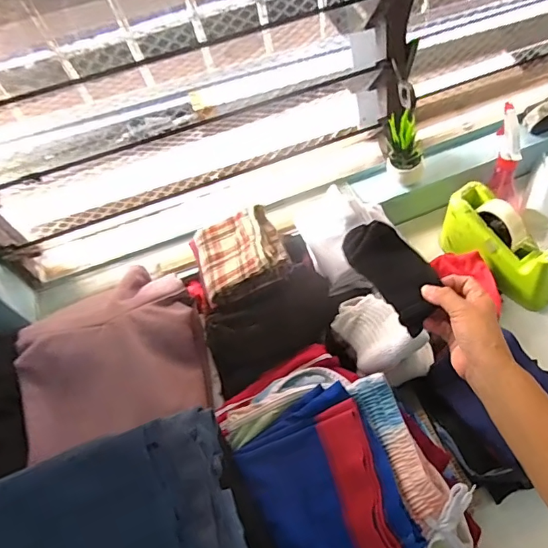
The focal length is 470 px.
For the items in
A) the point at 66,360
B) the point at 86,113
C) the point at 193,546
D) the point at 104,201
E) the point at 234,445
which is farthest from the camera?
the point at 104,201

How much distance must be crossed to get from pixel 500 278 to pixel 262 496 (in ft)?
1.55

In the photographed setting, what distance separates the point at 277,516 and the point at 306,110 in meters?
0.65

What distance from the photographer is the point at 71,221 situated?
0.82m

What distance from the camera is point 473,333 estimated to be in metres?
0.41

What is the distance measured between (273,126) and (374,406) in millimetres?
533

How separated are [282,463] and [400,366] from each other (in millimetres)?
199

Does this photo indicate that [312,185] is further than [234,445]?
Yes

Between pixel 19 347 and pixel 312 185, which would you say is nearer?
pixel 19 347

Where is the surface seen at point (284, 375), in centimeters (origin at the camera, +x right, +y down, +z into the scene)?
(1.7, 13.0, 58.5)

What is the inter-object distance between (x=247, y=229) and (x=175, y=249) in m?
0.21

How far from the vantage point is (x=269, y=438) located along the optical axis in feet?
1.72

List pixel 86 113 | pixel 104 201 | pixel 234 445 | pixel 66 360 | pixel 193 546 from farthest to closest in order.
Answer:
pixel 104 201
pixel 86 113
pixel 66 360
pixel 234 445
pixel 193 546

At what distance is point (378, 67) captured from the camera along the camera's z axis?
686 mm

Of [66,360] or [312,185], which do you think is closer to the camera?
[66,360]

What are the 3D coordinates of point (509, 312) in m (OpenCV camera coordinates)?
(0.368, 0.060, 0.677)

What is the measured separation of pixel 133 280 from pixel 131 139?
8.12 inches

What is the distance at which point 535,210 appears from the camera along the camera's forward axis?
73.8cm

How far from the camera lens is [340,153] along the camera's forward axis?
850 millimetres

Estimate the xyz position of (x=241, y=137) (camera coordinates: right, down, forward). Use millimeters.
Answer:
(-41, -217, 847)

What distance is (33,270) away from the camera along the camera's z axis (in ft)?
2.55

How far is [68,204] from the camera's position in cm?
80.6

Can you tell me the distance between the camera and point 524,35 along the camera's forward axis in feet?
2.76
